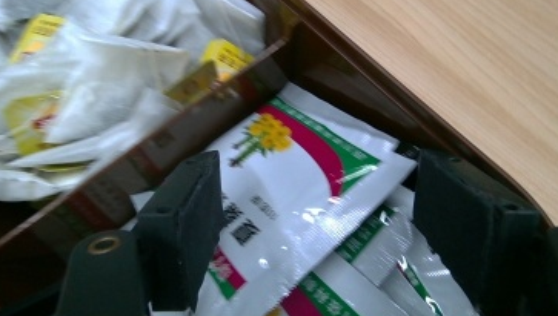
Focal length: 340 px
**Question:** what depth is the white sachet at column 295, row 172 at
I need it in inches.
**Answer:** about 4.4 in

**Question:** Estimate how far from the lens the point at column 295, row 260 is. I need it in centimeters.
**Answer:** about 9.5 cm

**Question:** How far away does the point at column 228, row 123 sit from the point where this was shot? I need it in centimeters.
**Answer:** about 13.4 cm

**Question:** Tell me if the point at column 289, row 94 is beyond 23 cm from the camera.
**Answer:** no

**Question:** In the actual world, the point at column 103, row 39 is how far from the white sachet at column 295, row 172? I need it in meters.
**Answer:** about 0.081 m

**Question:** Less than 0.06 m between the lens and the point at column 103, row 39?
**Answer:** no

